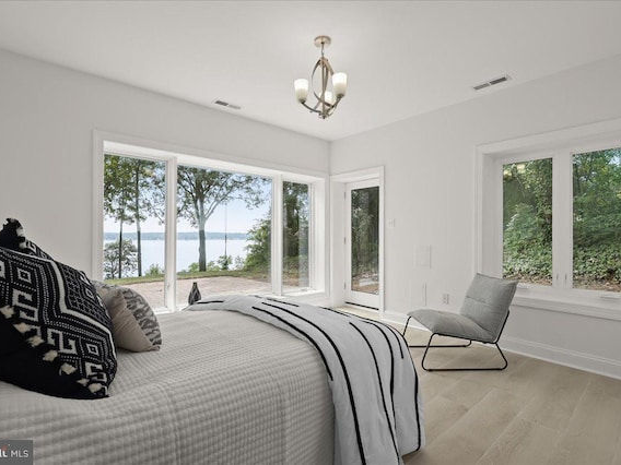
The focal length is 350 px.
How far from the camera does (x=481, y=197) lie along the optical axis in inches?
148

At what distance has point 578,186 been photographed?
3343 millimetres

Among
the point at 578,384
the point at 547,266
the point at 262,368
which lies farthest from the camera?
the point at 547,266

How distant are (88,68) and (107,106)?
0.35 metres

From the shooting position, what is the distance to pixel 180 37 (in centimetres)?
266

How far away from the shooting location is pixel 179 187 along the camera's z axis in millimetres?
4153

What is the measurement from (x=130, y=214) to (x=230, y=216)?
1.24 meters

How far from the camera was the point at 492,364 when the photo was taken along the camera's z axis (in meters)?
3.19

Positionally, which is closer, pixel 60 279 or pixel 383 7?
pixel 60 279

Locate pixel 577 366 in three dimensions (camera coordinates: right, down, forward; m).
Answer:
(2.36, 1.18, 3.13)

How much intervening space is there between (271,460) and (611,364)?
3.17 metres

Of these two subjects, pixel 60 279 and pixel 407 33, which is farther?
pixel 407 33

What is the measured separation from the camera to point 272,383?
1.30m

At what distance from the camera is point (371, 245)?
5.28m

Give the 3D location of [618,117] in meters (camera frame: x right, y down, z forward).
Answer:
(2.55, -0.95, 2.93)

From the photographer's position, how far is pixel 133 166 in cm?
380

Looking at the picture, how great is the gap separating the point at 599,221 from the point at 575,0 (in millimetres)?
1915

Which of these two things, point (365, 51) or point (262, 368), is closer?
point (262, 368)

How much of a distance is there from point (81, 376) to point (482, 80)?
12.5 feet

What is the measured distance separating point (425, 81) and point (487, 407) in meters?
2.84

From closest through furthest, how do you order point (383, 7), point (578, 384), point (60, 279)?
point (60, 279) → point (383, 7) → point (578, 384)

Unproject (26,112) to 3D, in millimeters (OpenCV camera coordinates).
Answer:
(-2385, -1005, 2928)

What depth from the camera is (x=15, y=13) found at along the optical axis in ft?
7.80
